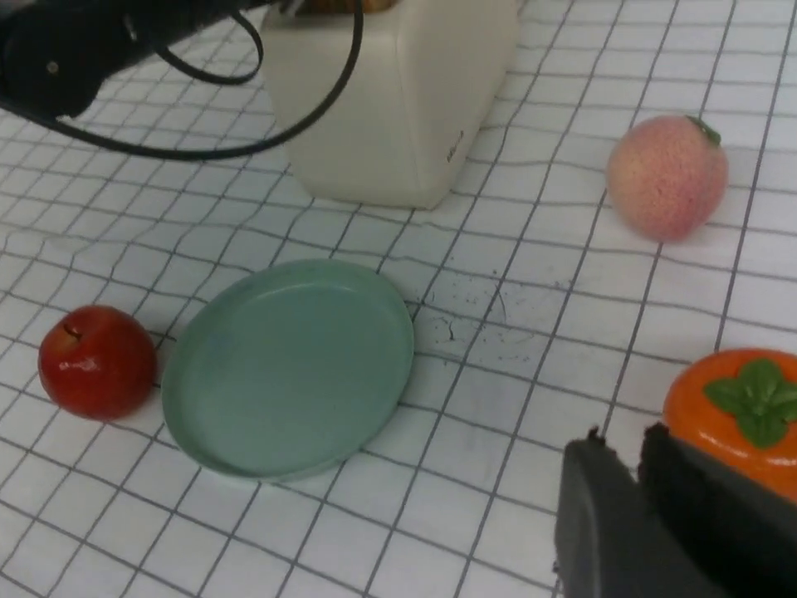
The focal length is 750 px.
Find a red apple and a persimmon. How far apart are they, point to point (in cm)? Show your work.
Red apple: pixel (95, 350), depth ≈ 52.9 cm
Persimmon: pixel (752, 409), depth ≈ 37.7 cm
Offset across the image ≈ 37.5 cm
Depth offset = 52.9 - 37.7 = 15.2 cm
Distance = √(offset across the image² + depth offset²) = √(37.5² + 15.2²) = 40.5 cm
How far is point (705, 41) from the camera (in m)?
0.65
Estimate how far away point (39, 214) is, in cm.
78.2
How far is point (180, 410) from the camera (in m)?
0.54
